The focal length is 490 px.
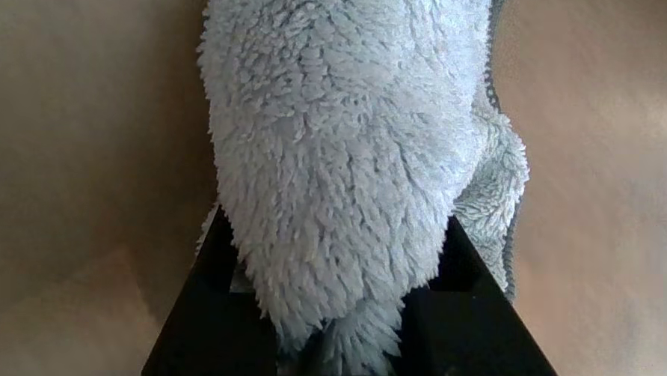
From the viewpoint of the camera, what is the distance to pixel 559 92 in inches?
6.71

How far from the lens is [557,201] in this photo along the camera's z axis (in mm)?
186

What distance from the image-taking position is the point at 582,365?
217 mm

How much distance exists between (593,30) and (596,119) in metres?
0.029

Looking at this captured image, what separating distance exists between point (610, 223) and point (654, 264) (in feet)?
0.152

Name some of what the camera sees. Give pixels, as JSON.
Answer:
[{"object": "cloth", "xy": [340, 138]}]

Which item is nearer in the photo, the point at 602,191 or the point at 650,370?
the point at 602,191

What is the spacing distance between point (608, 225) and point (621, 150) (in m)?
0.029

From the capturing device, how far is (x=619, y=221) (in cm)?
19.5

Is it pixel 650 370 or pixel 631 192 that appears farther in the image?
pixel 650 370

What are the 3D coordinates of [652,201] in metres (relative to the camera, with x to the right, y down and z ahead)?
(0.120, 0.005, 0.201)

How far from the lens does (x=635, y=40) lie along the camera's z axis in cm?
17.3

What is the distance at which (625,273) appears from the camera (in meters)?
0.211

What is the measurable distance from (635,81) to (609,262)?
0.071 metres

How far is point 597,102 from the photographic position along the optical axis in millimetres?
172

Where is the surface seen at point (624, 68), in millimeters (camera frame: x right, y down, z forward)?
(96, -40, 173)

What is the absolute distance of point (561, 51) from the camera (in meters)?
0.167
